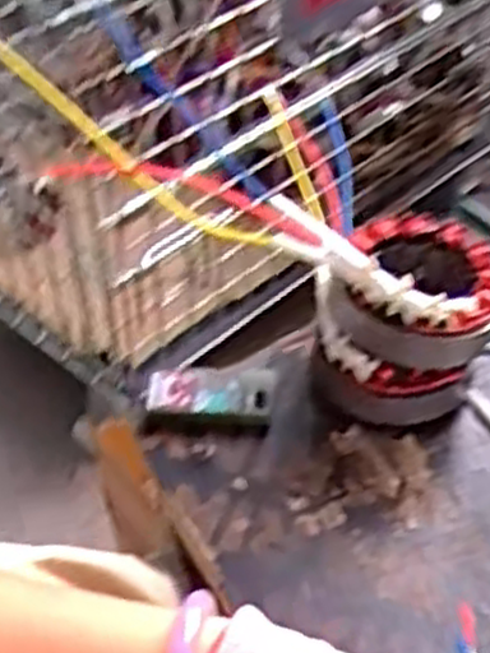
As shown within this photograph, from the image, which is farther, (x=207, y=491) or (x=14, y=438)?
(x=14, y=438)

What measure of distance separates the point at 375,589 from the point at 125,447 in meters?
0.451

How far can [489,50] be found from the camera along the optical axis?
1341 mm

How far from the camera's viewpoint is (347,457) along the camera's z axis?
0.496 meters

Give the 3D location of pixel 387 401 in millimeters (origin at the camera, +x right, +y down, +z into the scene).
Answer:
(73, 39, 496)

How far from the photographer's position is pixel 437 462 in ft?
1.620

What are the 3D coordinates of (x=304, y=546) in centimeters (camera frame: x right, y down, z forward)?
(2.8, 10.5, 45.6)

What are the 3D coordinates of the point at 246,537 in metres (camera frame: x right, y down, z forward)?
(0.001, 0.102, 0.459)

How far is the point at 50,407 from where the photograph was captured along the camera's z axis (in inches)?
49.16

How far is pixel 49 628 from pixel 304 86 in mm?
907

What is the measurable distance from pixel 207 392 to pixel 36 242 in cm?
74.7

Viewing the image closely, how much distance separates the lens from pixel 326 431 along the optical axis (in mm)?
508

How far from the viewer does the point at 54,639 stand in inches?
12.85

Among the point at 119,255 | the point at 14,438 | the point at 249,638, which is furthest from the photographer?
the point at 14,438

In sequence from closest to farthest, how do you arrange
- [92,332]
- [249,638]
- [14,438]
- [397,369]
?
[249,638]
[397,369]
[92,332]
[14,438]

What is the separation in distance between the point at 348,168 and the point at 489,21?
266mm

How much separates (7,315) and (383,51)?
1.865 ft

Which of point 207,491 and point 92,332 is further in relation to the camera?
point 92,332

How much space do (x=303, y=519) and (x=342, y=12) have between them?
744 millimetres

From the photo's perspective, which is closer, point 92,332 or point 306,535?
point 306,535

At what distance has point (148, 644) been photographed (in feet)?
1.053

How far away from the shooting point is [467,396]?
20.39 inches

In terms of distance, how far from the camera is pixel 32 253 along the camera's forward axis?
4.029 ft
